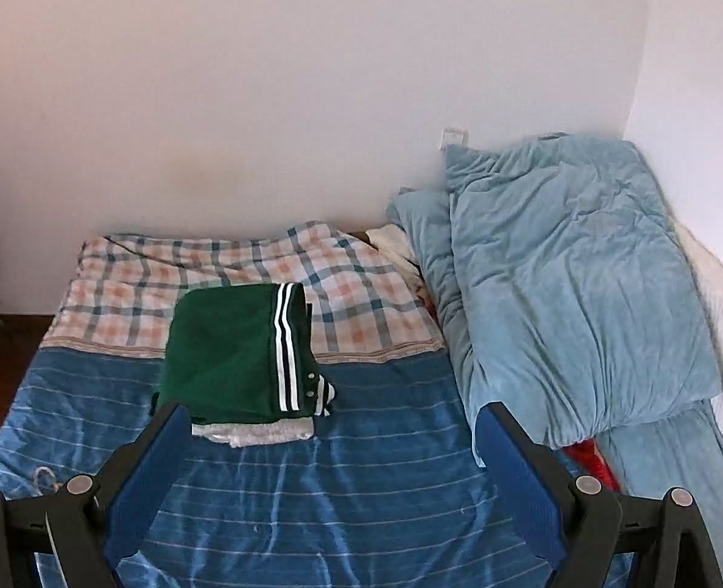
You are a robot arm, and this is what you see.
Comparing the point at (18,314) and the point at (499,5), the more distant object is the point at (18,314).
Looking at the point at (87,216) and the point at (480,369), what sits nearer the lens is the point at (480,369).
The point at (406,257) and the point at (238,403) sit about 0.702 m from each other.
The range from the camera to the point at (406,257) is 1.135 m.
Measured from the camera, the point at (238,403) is 0.601 m away.
